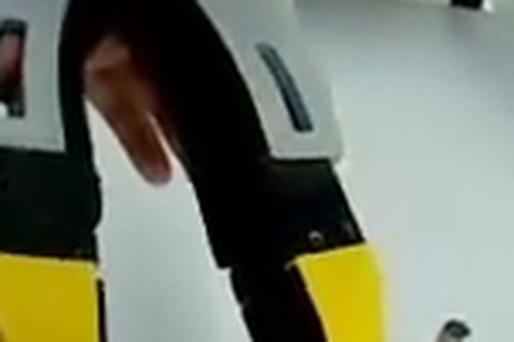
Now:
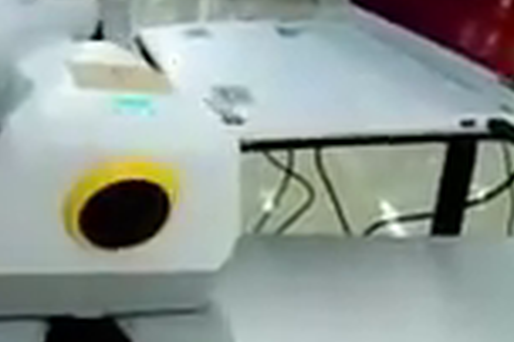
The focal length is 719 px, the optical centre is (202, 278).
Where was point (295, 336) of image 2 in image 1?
hidden
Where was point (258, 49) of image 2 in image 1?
out of view
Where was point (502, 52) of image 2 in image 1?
out of view
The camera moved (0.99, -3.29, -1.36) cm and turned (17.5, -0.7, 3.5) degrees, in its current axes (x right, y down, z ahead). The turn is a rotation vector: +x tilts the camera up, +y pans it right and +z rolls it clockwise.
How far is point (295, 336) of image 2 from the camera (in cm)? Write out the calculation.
In image 1: hidden, so can't triangulate
Depth ≈ 49.6 cm
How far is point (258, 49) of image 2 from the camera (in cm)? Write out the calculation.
In image 1: out of view, so can't triangulate
Depth ≈ 64.0 cm
